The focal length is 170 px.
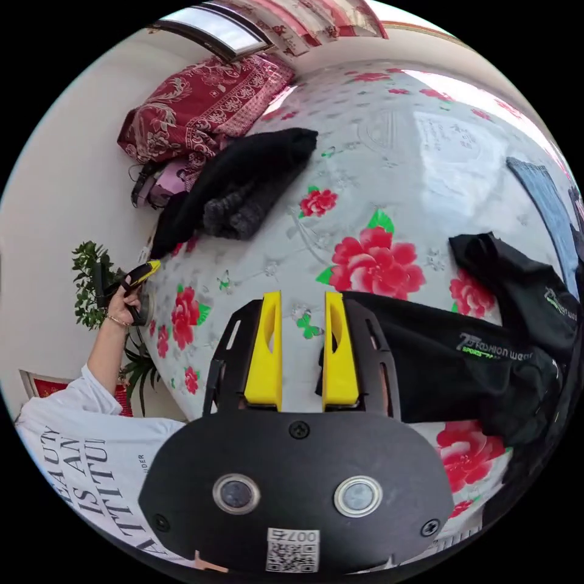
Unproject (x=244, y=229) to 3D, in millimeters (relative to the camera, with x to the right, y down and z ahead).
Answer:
(-119, -168, 388)

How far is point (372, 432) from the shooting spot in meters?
0.04

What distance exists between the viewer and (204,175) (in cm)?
39.0

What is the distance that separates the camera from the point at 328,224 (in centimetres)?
33.8

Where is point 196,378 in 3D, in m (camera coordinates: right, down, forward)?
(-0.307, 0.256, 0.460)

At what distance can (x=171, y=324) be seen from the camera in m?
0.61

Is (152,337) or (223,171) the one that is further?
(152,337)

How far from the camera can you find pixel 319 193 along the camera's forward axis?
0.36 m

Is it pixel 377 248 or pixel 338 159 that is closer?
pixel 377 248

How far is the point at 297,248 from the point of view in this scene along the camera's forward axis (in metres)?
0.36

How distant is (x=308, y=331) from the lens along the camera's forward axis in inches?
12.36

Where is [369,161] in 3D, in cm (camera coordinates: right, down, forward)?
(18.6, -33.1, 31.2)

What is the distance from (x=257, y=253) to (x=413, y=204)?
0.37 meters

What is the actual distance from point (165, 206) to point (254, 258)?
85.0 centimetres

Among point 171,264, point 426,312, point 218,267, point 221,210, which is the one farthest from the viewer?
point 171,264

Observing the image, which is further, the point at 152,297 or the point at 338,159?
the point at 152,297

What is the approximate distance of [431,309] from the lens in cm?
19.4

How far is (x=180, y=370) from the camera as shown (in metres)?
0.52

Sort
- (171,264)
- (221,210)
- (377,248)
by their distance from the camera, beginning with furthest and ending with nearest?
(171,264)
(221,210)
(377,248)

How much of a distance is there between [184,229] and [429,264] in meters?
0.73

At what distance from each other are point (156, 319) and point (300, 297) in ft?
2.74

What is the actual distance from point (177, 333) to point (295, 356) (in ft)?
1.68

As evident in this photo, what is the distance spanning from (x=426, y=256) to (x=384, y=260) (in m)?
0.08
